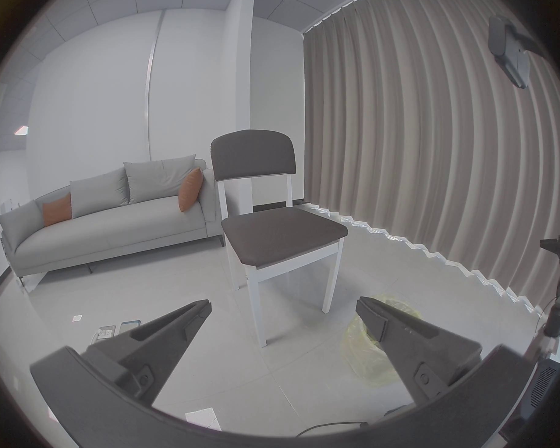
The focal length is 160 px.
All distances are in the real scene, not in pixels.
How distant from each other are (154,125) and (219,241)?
144.9 centimetres

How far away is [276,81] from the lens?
1.677 metres

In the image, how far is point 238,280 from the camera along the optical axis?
37.07 inches

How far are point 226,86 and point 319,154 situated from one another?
4.770 feet

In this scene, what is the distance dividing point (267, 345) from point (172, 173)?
1558 millimetres

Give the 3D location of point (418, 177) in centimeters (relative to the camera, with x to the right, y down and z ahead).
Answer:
(124.6, -41.7, 110.8)

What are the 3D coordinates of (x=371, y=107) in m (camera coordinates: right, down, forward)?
(0.945, -1.196, 1.250)

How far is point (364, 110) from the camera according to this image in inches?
51.08

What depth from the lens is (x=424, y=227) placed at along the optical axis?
1127 mm

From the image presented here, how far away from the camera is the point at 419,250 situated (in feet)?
3.737

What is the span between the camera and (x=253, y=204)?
208.9cm

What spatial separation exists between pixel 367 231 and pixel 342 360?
137.0cm

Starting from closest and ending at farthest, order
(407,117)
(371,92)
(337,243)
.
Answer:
(337,243) → (407,117) → (371,92)

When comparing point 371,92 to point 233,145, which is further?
point 371,92

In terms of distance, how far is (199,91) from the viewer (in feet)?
4.194

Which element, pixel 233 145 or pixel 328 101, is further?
pixel 328 101

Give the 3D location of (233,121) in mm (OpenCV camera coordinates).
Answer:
(-369, -818, 1104)

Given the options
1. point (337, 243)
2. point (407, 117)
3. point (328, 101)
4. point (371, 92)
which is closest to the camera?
point (337, 243)

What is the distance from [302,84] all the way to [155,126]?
204.9 centimetres

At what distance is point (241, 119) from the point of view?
1.105m

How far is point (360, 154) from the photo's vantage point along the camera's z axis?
153.6 cm

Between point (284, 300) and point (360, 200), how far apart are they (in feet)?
4.661
